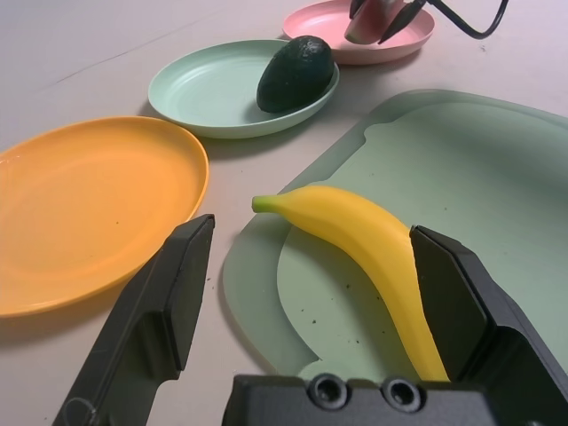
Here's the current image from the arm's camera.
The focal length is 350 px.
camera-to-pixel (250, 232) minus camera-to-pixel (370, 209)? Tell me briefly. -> 3.6 centimetres more distance.
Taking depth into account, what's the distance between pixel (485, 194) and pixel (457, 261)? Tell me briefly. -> Looks like 17.1 centimetres.
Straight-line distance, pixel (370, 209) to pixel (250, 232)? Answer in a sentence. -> My estimate is 8.1 centimetres.
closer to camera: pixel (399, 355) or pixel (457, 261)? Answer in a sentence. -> Pixel (457, 261) is closer to the camera.
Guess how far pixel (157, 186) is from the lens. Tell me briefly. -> Roughly 27.0 centimetres from the viewpoint.
